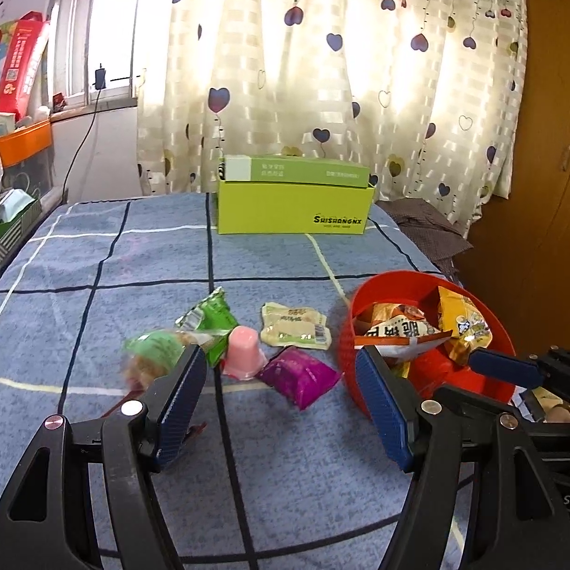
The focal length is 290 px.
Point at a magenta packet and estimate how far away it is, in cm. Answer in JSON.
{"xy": [294, 373], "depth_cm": 23.9}
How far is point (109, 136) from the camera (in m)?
0.628
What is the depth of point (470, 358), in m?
0.159
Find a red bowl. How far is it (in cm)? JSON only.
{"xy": [416, 289], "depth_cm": 36.0}
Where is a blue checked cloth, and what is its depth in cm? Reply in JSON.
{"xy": [317, 493], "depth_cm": 18.1}
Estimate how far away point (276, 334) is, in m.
0.293
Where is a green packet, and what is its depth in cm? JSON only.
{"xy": [211, 314], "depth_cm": 28.3}
